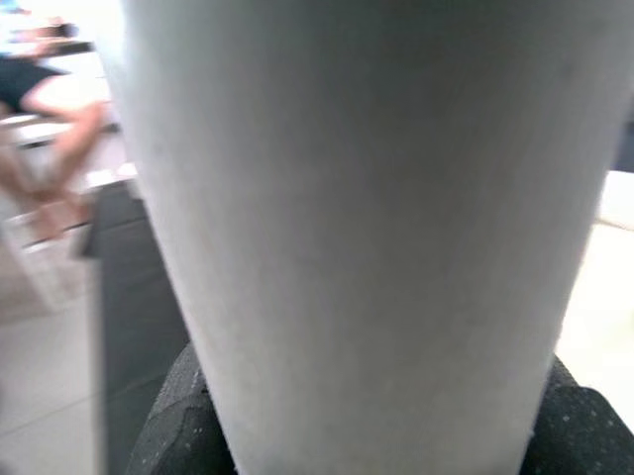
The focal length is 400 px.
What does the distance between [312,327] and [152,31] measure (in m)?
0.04

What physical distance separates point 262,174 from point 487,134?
0.02m

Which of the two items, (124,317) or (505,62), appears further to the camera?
(124,317)

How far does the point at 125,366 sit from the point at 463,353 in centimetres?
26.2

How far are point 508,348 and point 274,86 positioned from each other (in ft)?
0.14

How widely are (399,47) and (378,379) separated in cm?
4.0

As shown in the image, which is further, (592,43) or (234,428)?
(234,428)

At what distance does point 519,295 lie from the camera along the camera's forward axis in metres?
0.05

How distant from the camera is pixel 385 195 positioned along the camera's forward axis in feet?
0.14

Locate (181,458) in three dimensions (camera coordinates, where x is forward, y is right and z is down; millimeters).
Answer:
(58, -20, 33)

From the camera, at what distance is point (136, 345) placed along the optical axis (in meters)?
0.27

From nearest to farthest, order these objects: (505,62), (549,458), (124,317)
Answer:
1. (505,62)
2. (549,458)
3. (124,317)

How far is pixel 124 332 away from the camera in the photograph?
28.8 centimetres

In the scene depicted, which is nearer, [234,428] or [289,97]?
[289,97]

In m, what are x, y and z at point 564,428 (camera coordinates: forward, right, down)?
(0.059, 0.036, 0.029)

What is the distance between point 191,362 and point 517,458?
56 millimetres

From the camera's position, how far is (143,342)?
0.28 meters

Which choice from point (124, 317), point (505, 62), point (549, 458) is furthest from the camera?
point (124, 317)

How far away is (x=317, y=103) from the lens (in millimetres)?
40

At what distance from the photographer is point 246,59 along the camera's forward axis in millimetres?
39

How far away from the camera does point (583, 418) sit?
0.06 metres

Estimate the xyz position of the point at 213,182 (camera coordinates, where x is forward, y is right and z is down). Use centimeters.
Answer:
(4.5, -1.2, -0.6)

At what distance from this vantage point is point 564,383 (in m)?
0.07
